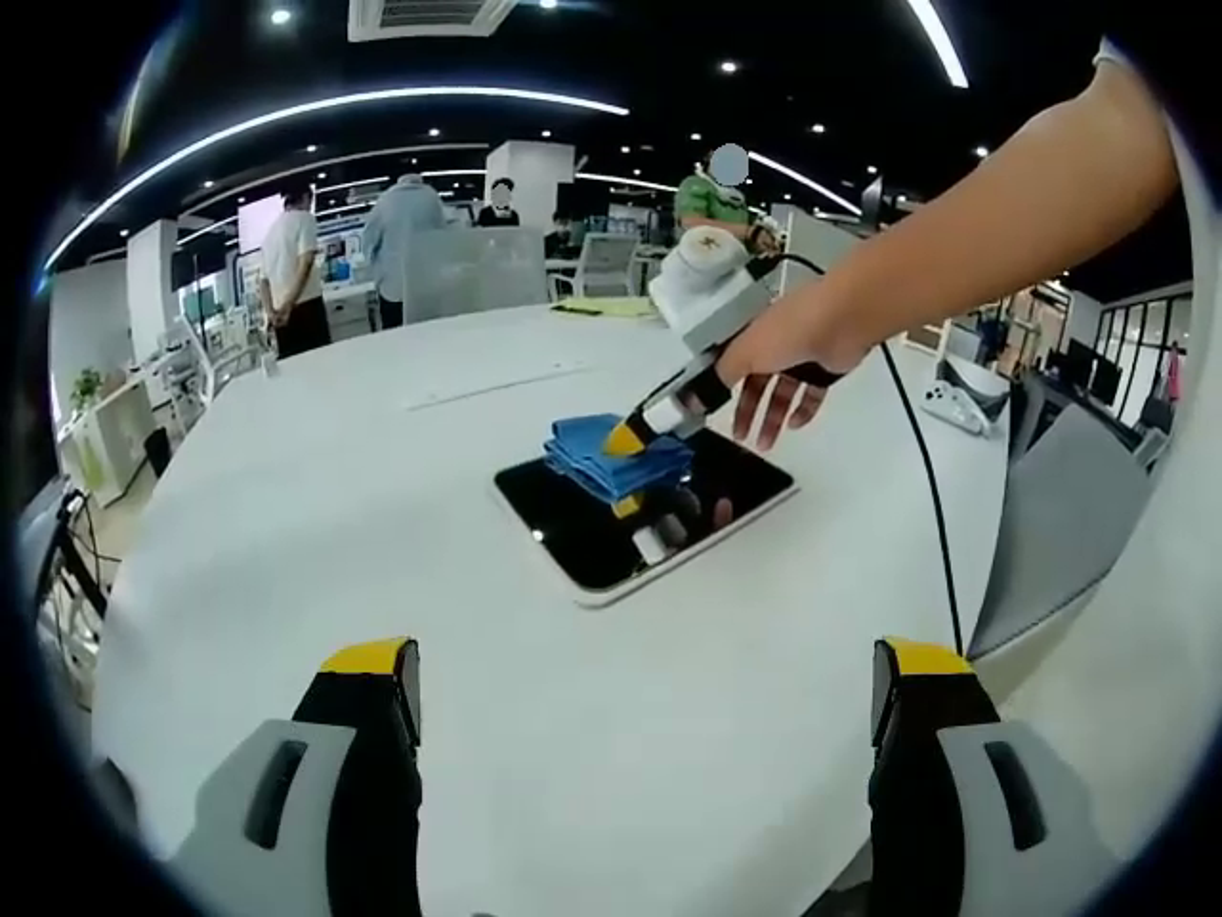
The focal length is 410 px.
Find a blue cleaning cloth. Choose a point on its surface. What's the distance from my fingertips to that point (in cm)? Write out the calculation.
Where the fingertips would meet: pixel (626, 623), depth ≈ 12.4 cm
Blue cleaning cloth: pixel (575, 457), depth ≈ 33.9 cm
Ahead = object depth - fingertip depth = 33.9 - 12.4 = 21.5 cm
Right of the fingertips ≈ -4.7 cm
Down from the fingertips ≈ -5.9 cm
Distance = √(ahead² + right² + down²) = √(21.5² + (-4.7)² + (-5.9)²) = 22.8 cm
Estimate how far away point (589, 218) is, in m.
3.73
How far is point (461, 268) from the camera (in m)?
1.00
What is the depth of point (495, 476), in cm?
33.1
